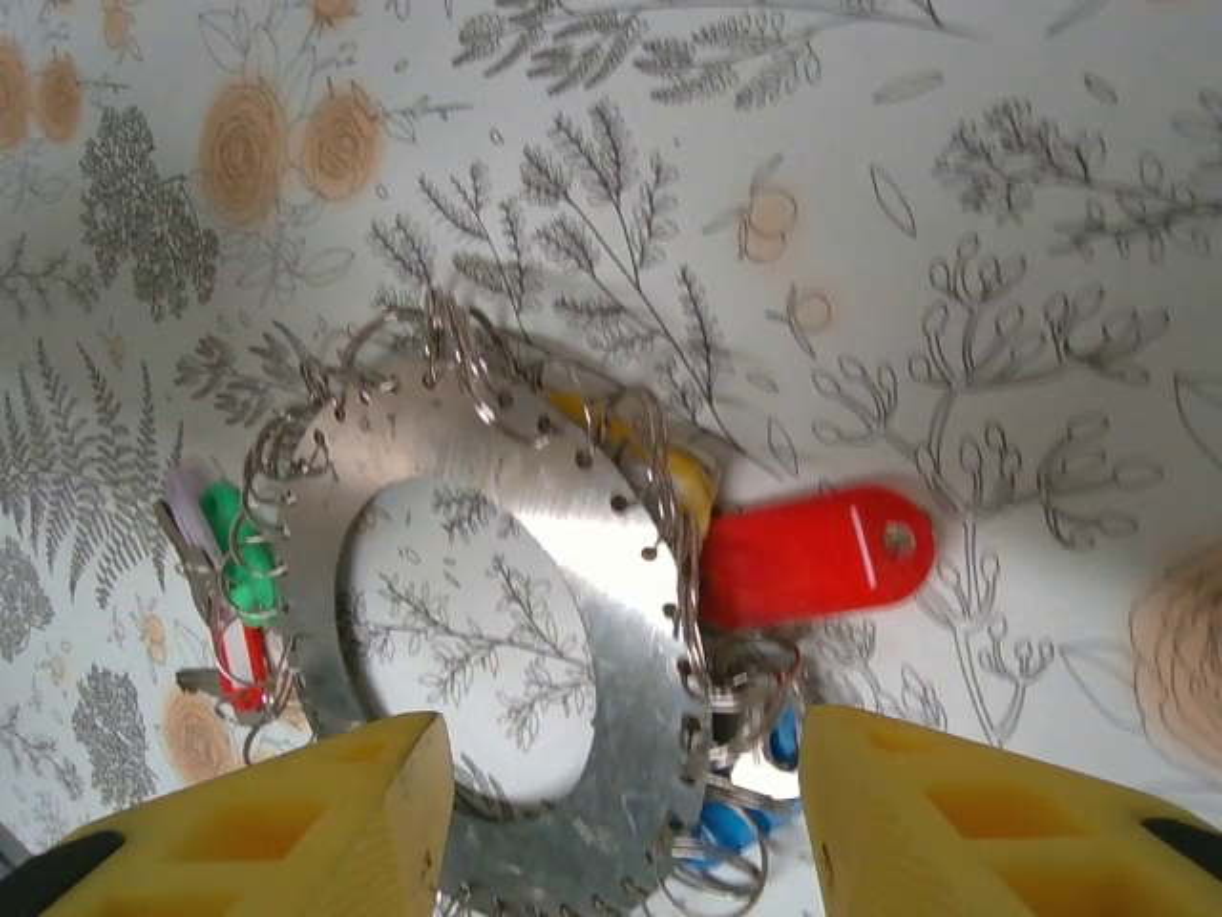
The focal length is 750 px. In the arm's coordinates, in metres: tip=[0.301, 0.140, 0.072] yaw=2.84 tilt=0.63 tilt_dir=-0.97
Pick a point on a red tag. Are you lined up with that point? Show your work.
Red tag: pixel (850, 549)
Where the gripper would land if lowered straight down: (768, 627)
Error right in the image ≈ 0.016 m
Error up in the image ≈ 0.015 m
Image right, in the arm's axes = (cos(yaw), sin(yaw)) = (cos(2.84), sin(2.84)) = (-0.955, 0.297)
Image up, in the arm's axes = (-sin(yaw), cos(yaw)) = (-0.297, -0.955)
Move = error right · image right + error up · image up = 0.016 · (-0.955, 0.297) + 0.015 · (-0.297, -0.955) = (-0.020, -0.010) m
Goal = tip + move = (0.301, 0.140) + (-0.020, -0.010) = (0.281, 0.130) m
Length of the move = √((-0.020)² + (-0.010)²) = 0.022 m
Lined up (within 0.02 m)? 0.022 ≥ 0.02, so no
